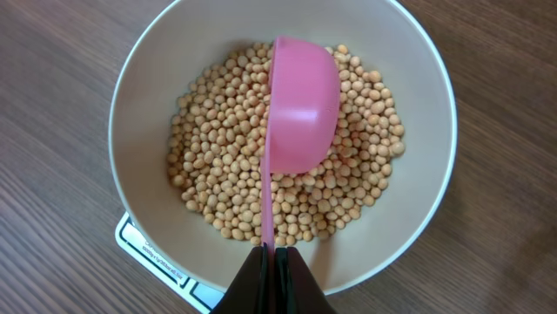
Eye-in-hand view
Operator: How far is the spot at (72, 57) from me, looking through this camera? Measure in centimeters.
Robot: About 26.8 cm from the camera.
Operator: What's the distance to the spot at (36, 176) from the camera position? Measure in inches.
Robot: Roughly 9.8 in from the viewpoint.
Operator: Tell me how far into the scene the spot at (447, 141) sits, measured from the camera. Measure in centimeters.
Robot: Around 12.9 cm.
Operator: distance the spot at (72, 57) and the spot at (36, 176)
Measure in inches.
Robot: Roughly 4.6 in.
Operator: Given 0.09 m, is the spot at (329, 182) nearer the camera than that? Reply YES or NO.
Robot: NO.
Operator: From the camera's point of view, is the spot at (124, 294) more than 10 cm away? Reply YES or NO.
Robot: YES.
